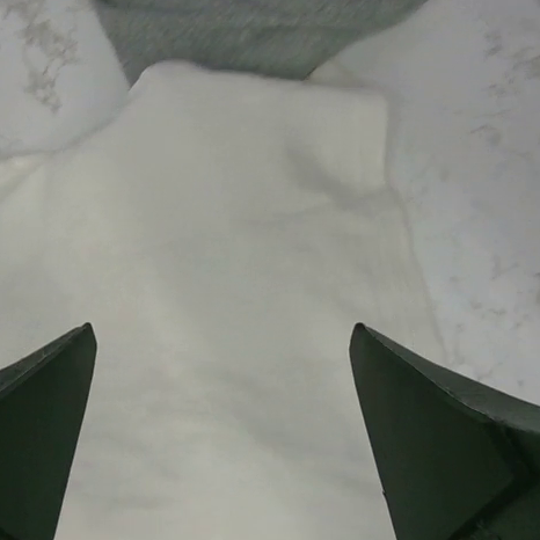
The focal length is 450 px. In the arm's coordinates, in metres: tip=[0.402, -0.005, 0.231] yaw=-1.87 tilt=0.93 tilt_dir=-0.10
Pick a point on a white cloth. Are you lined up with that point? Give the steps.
White cloth: at (223, 231)
Spot straight below the gripper: (295, 313)
Error right in the picture ≈ -0.057 m
Error up in the picture ≈ 0.067 m
Picture right, in the arm's axes = (cos(yaw), sin(yaw)) = (cos(-1.87), sin(-1.87)) = (-0.295, -0.956)
Picture up, in the arm's axes = (-sin(yaw), cos(yaw)) = (0.956, -0.295)
Move = error right * picture right + error up * picture up = -0.057 * (-0.295, -0.956) + 0.067 * (0.956, -0.295) = (0.081, 0.035) m
Target = tip + move = (0.402, -0.005) + (0.081, 0.035) = (0.483, 0.030) m
Length of the move = sqrt(0.081^2 + 0.035^2) = 0.088 m
Lined up (within 0.02 m)? 0.088 >= 0.02, so no
